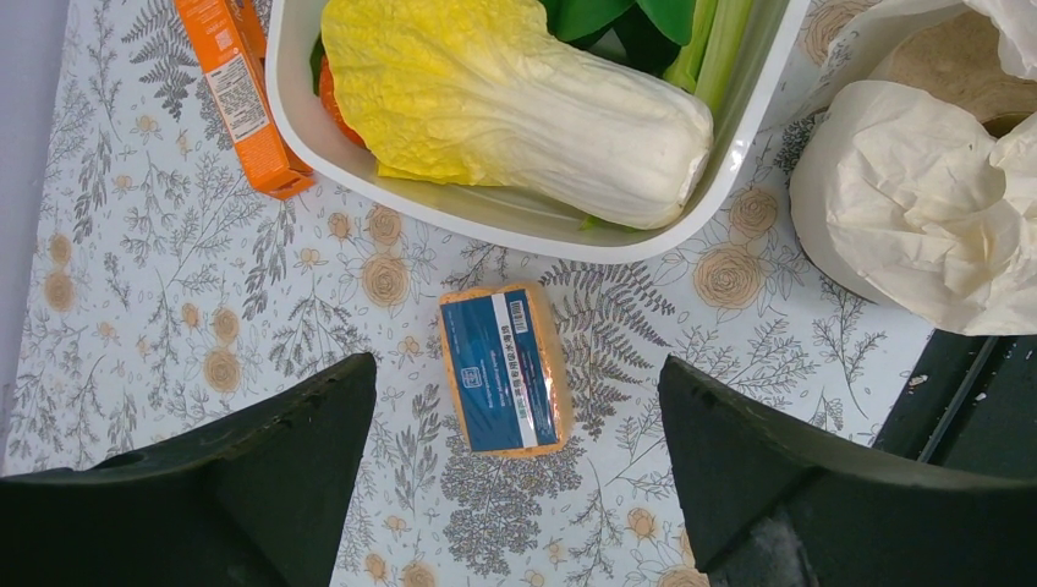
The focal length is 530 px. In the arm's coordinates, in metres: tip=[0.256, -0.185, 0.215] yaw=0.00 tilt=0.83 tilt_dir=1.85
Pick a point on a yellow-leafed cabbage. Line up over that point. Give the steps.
Yellow-leafed cabbage: pixel (481, 107)
Spot straight below the gripper: (610, 303)
Gap right in the picture ≈ -0.053 m
Gap up in the picture ≈ 0.105 m
Picture right, in the arm's axes = (cos(yaw), sin(yaw)) = (cos(0.00), sin(0.00)) = (1.000, 0.000)
Picture up, in the arm's axes = (-sin(yaw), cos(yaw)) = (0.000, 1.000)
Move = gap right × picture right + gap up × picture up = -0.053 × (1.000, 0.000) + 0.105 × (0.000, 1.000) = (-0.053, 0.105) m
Target = tip + move = (0.256, -0.185) + (-0.053, 0.105) = (0.203, -0.080) m
Length of the move = √((-0.053)² + 0.105²) = 0.118 m
Lined up already (within 0.02 m)? 0.118 ≥ 0.02, so no
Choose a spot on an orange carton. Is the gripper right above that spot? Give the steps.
Orange carton: pixel (221, 29)
Spot straight below the gripper: (610, 303)
Gap right in the picture ≈ -0.272 m
Gap up in the picture ≈ 0.193 m
Picture right, in the arm's axes = (cos(yaw), sin(yaw)) = (cos(0.00), sin(0.00)) = (1.000, 0.000)
Picture up, in the arm's axes = (-sin(yaw), cos(yaw)) = (0.000, 1.000)
Move = gap right × picture right + gap up × picture up = -0.272 × (1.000, 0.000) + 0.193 × (0.000, 1.000) = (-0.272, 0.193) m
Target = tip + move = (0.256, -0.185) + (-0.272, 0.193) = (-0.016, 0.008) m
Length of the move = √((-0.272)² + 0.193²) = 0.334 m
Lined up (within 0.02 m)? 0.334 ≥ 0.02, so no
